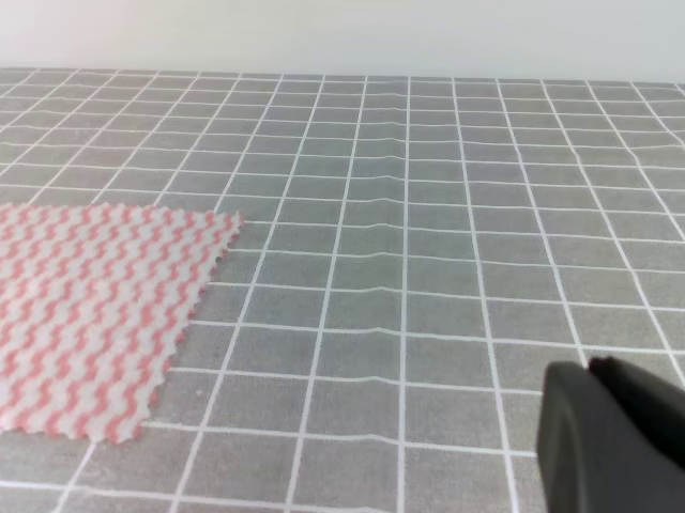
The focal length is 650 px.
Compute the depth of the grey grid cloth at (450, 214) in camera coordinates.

48.7 cm

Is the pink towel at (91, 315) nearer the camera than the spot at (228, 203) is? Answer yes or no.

Yes

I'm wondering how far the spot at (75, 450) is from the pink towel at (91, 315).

10.4 cm

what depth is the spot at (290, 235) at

46.3 cm

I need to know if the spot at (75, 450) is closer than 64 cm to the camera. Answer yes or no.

Yes

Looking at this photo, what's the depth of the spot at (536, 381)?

34.0 cm

